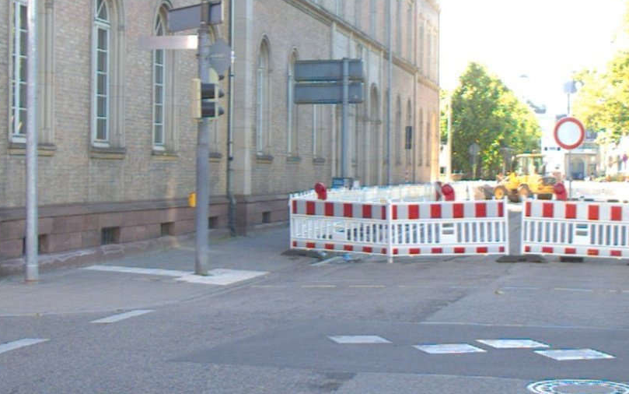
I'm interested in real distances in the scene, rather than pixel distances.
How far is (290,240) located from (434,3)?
41785 millimetres

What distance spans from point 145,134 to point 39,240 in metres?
4.67

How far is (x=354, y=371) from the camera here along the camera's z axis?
9465 mm

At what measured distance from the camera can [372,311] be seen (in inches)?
544

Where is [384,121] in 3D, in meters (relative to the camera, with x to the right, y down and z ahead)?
(2.72, -2.79, 48.77)

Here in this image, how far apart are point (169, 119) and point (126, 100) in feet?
9.20

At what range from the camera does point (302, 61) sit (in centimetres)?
3225

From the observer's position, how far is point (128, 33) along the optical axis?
21981 millimetres

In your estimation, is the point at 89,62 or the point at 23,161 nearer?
the point at 23,161

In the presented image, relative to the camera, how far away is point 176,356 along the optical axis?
10105 millimetres

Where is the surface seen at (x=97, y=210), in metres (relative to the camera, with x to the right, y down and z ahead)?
(-3.55, 0.21, 20.50)

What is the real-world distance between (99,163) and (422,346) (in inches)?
430

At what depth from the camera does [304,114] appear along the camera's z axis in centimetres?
3468

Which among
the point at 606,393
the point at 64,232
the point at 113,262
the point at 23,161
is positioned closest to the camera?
the point at 606,393

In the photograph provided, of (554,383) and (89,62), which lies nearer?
(554,383)

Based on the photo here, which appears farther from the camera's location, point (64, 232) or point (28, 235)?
point (64, 232)

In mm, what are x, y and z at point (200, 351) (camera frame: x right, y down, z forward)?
(-938, 1213, 10393)

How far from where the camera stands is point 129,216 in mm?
21891

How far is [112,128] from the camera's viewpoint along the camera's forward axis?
71.5 ft

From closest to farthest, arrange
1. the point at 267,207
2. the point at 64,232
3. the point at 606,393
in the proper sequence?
the point at 606,393 < the point at 64,232 < the point at 267,207

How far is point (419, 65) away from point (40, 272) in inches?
1819

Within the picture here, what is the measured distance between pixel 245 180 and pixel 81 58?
903 cm

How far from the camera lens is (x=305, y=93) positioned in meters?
32.3
